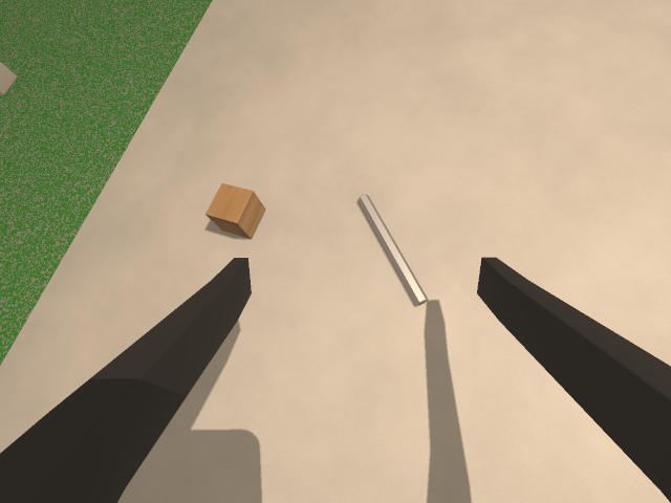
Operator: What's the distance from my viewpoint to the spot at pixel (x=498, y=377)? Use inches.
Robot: approx. 7.1 in
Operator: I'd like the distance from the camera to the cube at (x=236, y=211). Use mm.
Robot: approx. 217 mm
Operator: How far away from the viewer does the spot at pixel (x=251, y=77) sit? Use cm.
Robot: approx. 29.2 cm
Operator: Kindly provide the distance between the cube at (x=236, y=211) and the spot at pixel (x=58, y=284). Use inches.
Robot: approx. 5.5 in
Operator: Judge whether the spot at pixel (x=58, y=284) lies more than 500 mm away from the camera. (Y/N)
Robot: N
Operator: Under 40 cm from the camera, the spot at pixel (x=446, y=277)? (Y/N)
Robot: Y
